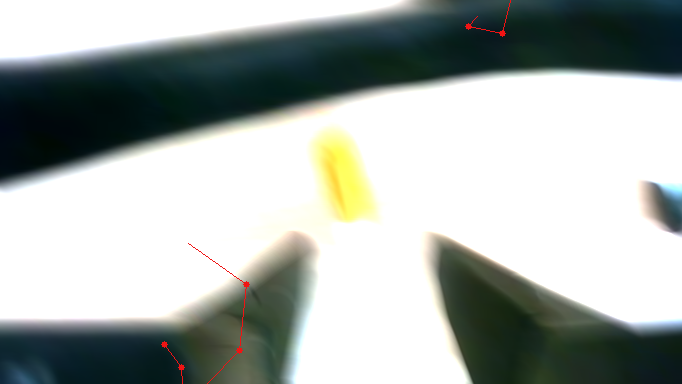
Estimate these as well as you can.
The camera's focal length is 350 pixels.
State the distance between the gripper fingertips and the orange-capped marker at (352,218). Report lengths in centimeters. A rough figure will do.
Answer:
Approximately 2 cm.
